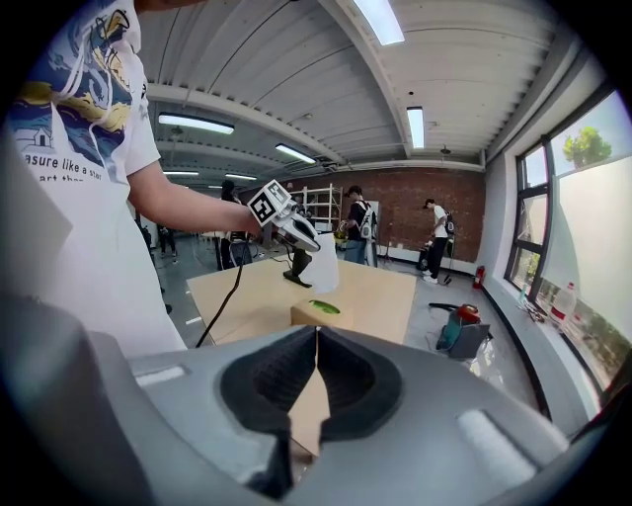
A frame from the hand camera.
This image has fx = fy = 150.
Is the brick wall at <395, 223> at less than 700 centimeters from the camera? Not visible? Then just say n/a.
yes

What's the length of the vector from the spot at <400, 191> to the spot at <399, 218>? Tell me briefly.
Somewhere around 72 centimeters.

